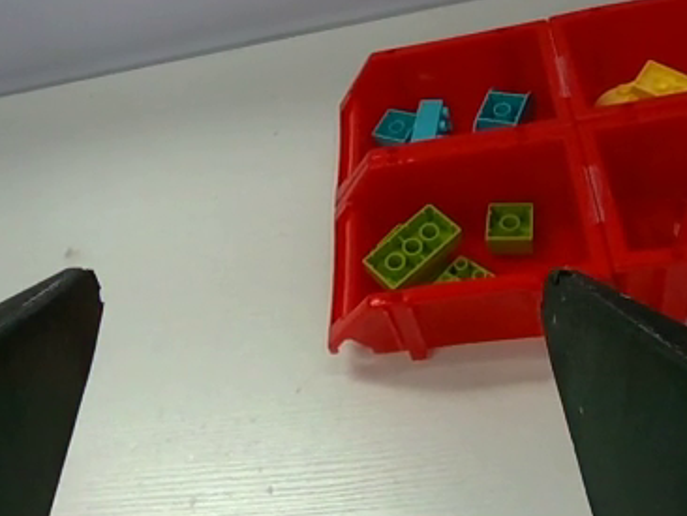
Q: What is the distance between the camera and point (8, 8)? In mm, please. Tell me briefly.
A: The estimated depth of point (8, 8) from the camera is 793 mm.
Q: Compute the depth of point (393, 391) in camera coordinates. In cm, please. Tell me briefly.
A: Point (393, 391) appears at a camera distance of 49.6 cm.
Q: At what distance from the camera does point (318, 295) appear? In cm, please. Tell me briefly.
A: In this image, the depth of point (318, 295) is roughly 55.6 cm.
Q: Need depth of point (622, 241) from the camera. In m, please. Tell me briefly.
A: The distance from the camera to point (622, 241) is 0.425 m.
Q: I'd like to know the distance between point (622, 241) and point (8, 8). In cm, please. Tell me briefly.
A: Measured in 3D, the distance from point (622, 241) to point (8, 8) is 70.4 cm.
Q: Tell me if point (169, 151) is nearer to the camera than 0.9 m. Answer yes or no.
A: yes
